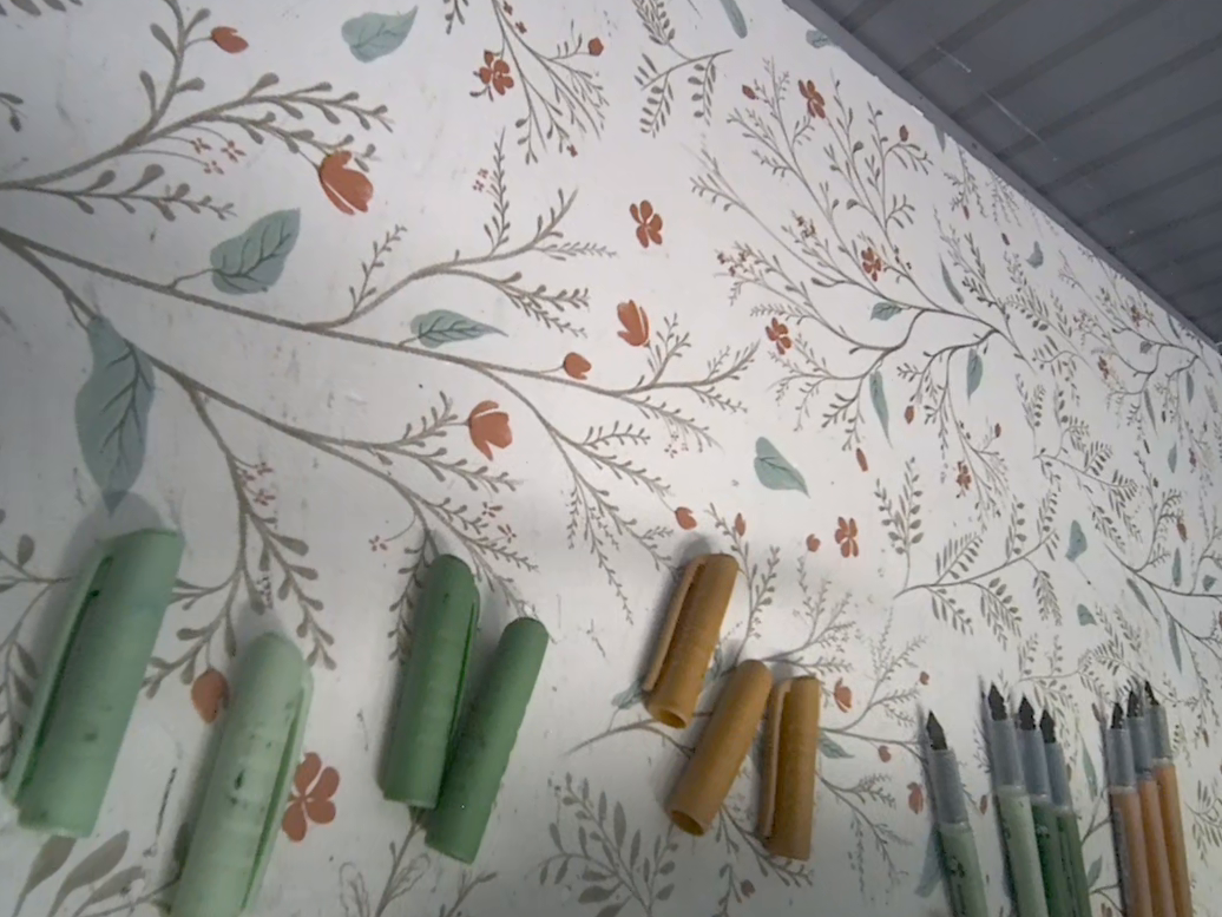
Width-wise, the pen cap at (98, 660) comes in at 1.8 cm.
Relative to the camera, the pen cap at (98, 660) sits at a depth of 15.5 cm.
